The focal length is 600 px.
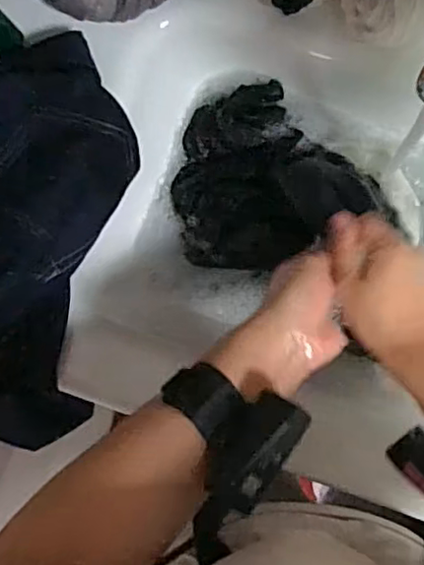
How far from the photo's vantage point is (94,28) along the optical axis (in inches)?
20.50

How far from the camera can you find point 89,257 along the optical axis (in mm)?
538

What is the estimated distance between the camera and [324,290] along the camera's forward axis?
1.430 ft

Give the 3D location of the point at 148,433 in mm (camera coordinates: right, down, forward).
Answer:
(-36, 90, 385)

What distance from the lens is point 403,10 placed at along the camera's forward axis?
458 millimetres

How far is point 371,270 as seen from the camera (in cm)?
42.8

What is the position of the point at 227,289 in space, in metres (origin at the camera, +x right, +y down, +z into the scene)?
(0.017, 0.005, 0.597)

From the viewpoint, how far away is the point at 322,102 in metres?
0.58

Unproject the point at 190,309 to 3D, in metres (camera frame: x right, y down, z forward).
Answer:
(-0.018, 0.024, 0.595)

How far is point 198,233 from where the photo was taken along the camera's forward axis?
59.4 centimetres

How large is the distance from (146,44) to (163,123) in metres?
0.07

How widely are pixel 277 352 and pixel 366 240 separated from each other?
10.9cm

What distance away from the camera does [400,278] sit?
41.8 cm

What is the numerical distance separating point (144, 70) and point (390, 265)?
0.987ft

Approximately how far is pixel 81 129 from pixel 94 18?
0.10 m

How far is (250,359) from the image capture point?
41.1 cm
